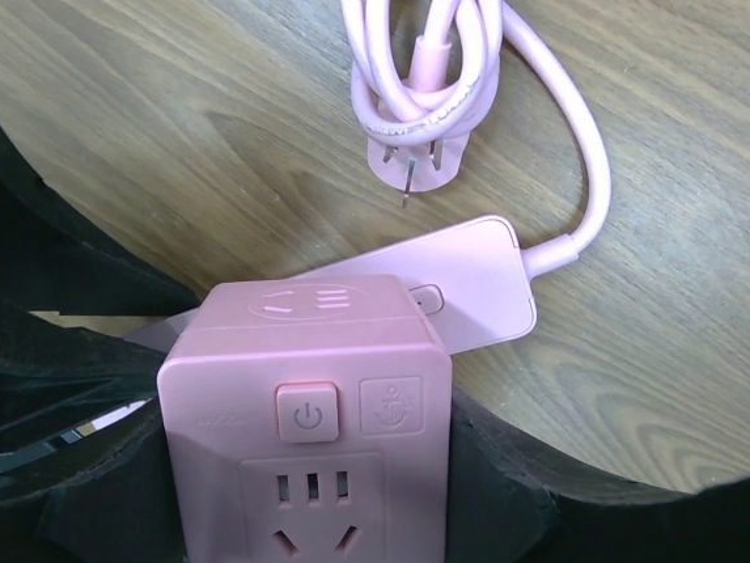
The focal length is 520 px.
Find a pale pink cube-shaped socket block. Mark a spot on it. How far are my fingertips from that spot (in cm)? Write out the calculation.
Where the fingertips would meet: pixel (315, 385), depth ≈ 14.9 cm
Pale pink cube-shaped socket block: pixel (306, 386), depth ≈ 10.2 cm
Forward = object depth - fingertip depth = 10.2 - 14.9 = -4.7 cm
Right of the fingertips ≈ 0.0 cm
Down from the fingertips ≈ -0.6 cm
Total distance = sqrt(forward^2 + right^2 + down^2) = sqrt((-4.7)^2 + 0.0^2 + (-0.6)^2) = 4.7 cm
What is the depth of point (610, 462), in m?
0.20
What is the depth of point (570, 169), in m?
0.18
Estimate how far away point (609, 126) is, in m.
0.18
